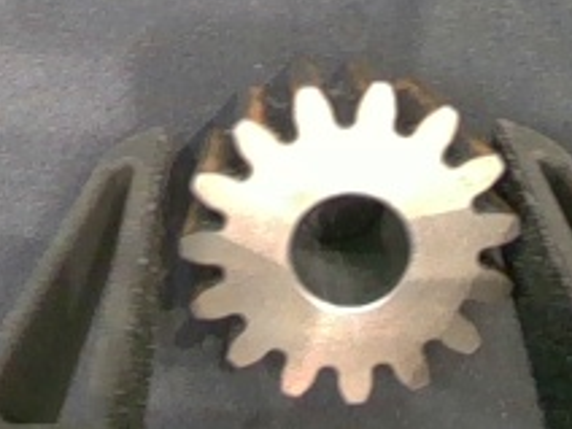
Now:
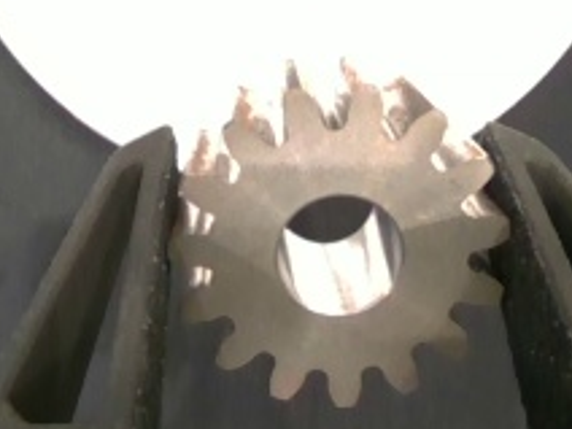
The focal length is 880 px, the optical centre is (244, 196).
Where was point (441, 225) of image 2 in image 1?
moved
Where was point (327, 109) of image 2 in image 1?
moved
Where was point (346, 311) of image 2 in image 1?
moved
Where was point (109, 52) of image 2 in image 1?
out of view
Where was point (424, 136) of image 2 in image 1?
moved
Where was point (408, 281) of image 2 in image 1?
moved
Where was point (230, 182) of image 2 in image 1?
moved
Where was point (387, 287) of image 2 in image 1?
moved
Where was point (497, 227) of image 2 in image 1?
on the gripper
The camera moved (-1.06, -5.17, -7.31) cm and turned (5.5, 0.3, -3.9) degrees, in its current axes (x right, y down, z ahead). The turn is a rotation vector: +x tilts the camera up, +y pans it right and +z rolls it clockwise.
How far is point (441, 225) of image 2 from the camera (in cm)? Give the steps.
Same point in image 1: it moved, so can't triangulate
Depth ≈ 10.4 cm
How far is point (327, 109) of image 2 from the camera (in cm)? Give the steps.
Same point in image 1: it moved, so can't triangulate
Depth ≈ 10.8 cm
